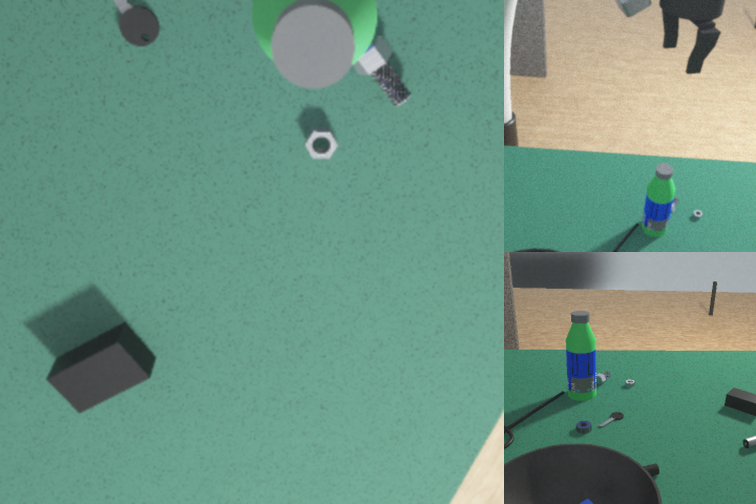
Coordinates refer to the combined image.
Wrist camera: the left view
Question: Quick one: depth of the nut at pixel column 327, row 149? Answer in centimeters.
Answer: It's about 46.0 cm away.

Question: Would the bottle at pixel column 315, row 3 be more than 40 cm from the camera in this shot?
Answer: no

Question: distance pixel column 84, row 36 and the nut at pixel column 327, row 149
Answer in centimeters.
Answer: Best guess: 14.4 cm.

Question: I want the one farther from the camera, the block at pixel column 102, row 368 or the bolt at pixel column 383, row 70.
Answer: That would be the block.

Question: is the key at pixel column 131, row 13 further away than 60 cm from cam
Answer: no

